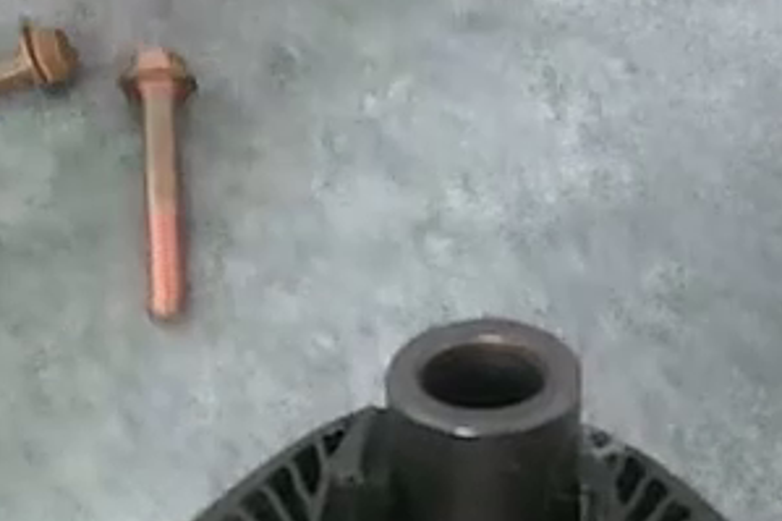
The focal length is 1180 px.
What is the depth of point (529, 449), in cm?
11.7
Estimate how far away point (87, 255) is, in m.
0.315
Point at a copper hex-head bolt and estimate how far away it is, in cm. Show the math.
Position in the image: (158, 85)
Edges: (154, 48), (183, 302)
Size in the image = sqrt((183 - 154)**2 + (302 - 48)**2) = 256 px
True size ~ 7.0 cm
Depth = focal length * true size / size in the image = 1180 * 7.0 / 256 = 32.3 cm
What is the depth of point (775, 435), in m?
0.308
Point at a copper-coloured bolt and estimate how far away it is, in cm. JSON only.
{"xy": [45, 61], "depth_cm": 31.9}
